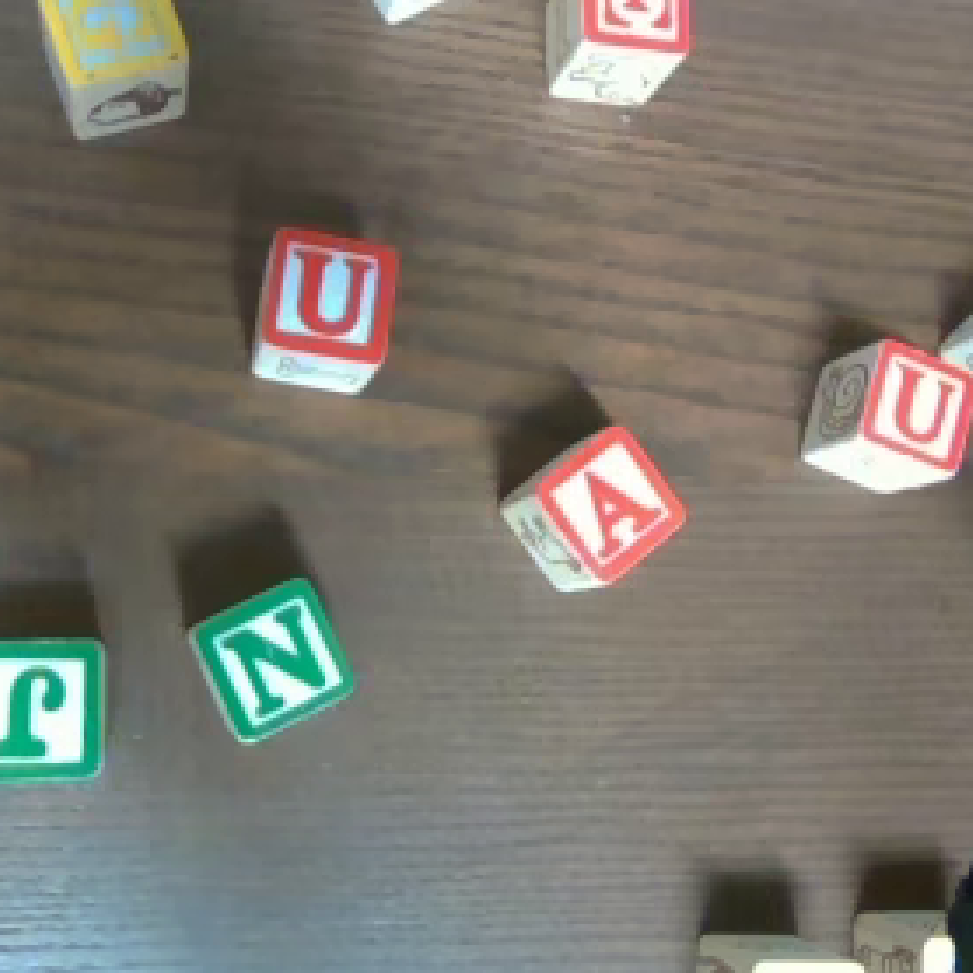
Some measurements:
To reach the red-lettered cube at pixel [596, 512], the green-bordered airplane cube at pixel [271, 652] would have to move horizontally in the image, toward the right.
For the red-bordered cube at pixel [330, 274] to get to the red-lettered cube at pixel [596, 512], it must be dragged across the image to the right.
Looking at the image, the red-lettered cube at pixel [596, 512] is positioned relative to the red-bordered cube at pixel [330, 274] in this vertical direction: down.
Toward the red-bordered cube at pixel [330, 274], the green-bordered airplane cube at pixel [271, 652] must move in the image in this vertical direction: up.
